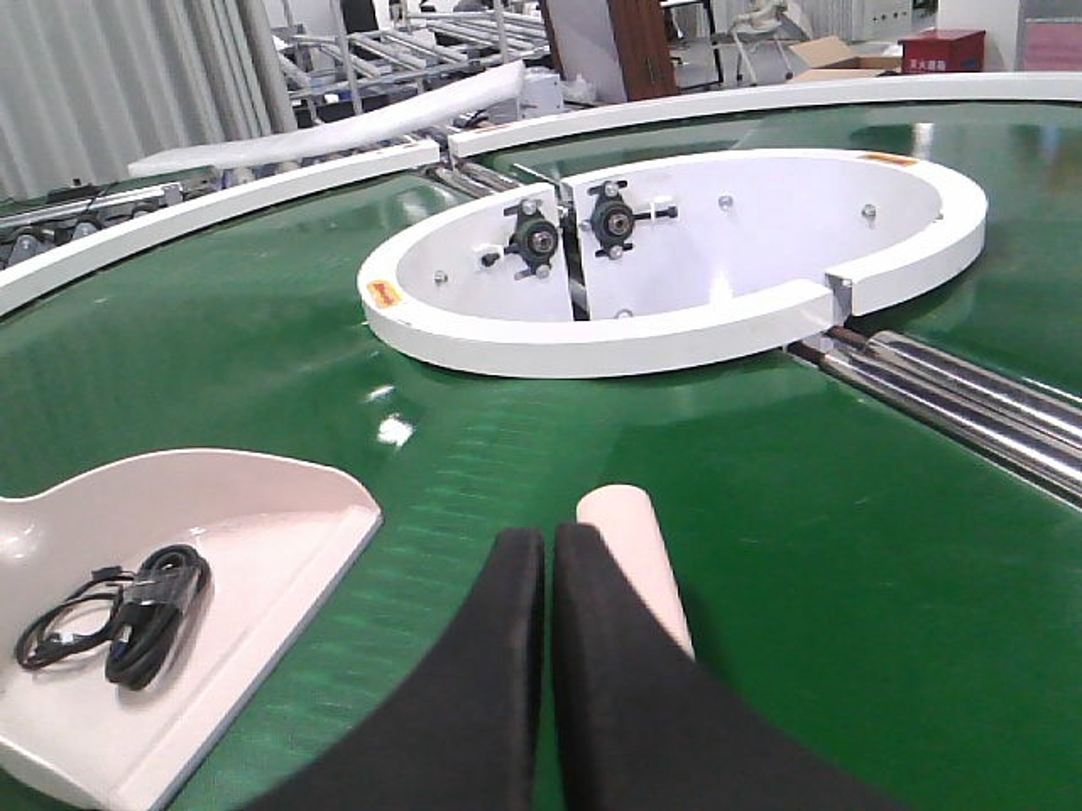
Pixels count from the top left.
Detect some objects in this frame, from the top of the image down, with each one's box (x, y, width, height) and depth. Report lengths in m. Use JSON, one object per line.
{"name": "metal rail", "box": [456, 161, 68, 30], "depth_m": 1.382}
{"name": "metal rail", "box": [424, 166, 73, 33], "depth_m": 1.381}
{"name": "black metal part", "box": [588, 181, 90, 79], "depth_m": 1.136}
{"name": "black metal part", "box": [505, 199, 55, 80], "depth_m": 1.091}
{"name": "metal rail", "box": [790, 328, 292, 181], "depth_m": 0.524}
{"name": "white tray", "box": [0, 449, 380, 362], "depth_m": 0.532}
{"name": "white cylinder", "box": [577, 485, 118, 172], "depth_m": 0.405}
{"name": "black cable", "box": [15, 544, 196, 145], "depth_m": 0.445}

